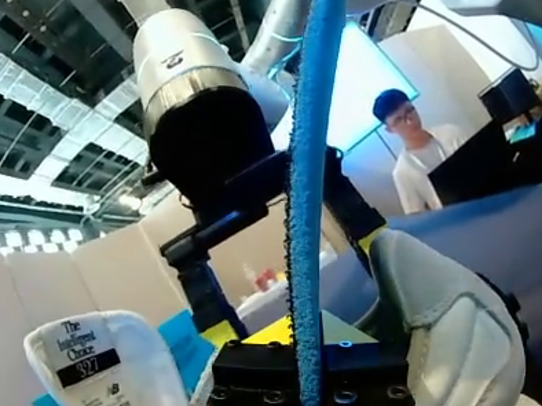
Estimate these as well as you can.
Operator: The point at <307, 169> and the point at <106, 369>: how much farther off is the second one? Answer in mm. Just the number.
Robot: 46
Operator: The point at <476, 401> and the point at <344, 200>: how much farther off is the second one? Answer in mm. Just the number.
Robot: 111
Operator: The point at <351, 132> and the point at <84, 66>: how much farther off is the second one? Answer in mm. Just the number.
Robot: 2218
